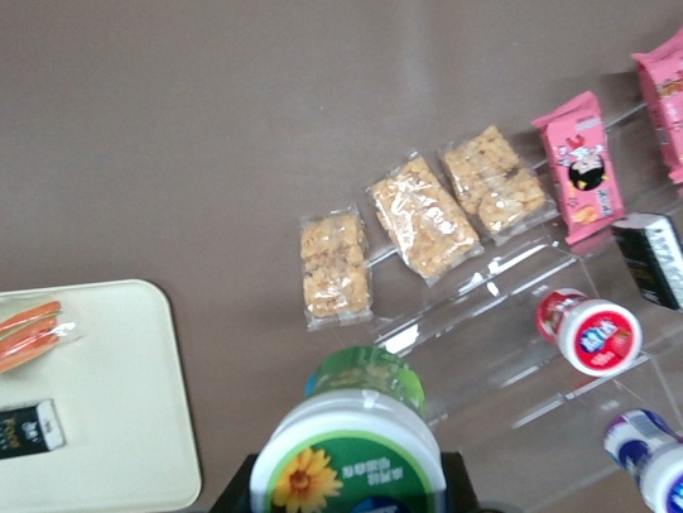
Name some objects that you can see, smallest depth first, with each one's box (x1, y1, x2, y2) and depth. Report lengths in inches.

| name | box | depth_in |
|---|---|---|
| red white plastic bottle | [535, 288, 643, 377] | 13.9 |
| pink snack packet | [533, 91, 625, 244] | 16.7 |

